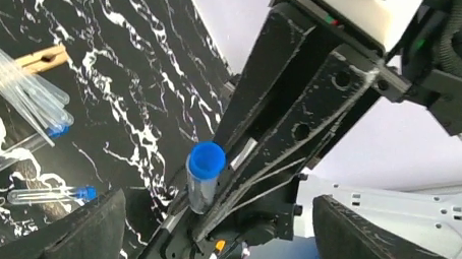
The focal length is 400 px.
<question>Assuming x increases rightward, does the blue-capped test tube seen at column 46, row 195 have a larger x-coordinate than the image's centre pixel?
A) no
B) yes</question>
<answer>A</answer>
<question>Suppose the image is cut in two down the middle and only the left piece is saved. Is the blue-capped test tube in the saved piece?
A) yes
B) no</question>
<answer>A</answer>
